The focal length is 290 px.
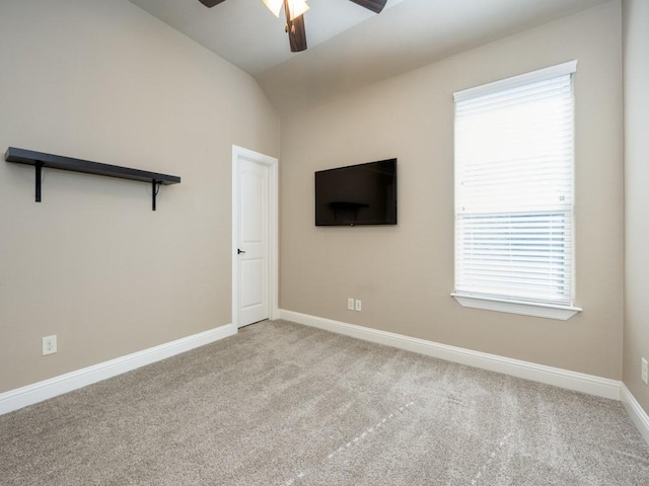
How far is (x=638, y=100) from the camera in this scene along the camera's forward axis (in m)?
1.75

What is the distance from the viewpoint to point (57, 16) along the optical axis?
6.76ft

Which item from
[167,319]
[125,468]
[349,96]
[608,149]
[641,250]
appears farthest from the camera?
[349,96]

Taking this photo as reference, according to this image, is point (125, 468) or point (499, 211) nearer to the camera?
point (125, 468)

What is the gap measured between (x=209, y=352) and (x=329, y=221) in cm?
188

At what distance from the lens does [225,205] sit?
10.8 ft

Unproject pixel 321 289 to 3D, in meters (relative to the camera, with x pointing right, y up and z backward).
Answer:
(-0.03, -0.56, -3.55)

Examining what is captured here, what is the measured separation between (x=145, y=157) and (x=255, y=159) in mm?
1324

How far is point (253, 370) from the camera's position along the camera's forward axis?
8.09 ft

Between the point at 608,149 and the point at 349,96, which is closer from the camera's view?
the point at 608,149

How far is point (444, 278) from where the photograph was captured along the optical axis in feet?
8.85

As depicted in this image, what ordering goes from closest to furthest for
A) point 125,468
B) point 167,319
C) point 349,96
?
point 125,468, point 167,319, point 349,96

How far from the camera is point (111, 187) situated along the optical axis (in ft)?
7.77

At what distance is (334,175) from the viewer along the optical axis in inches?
133

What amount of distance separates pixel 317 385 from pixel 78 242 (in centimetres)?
211

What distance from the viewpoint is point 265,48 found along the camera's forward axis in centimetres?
300

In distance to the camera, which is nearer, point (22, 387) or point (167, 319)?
point (22, 387)

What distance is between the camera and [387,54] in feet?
9.03

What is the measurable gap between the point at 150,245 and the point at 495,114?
321 centimetres

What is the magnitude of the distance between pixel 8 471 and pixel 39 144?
1.94m

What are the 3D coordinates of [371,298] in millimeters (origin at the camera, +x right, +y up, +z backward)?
(512, -600, -3148)

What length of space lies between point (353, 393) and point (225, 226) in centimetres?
219

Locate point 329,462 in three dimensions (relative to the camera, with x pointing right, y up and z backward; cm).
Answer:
(2, -110, -145)
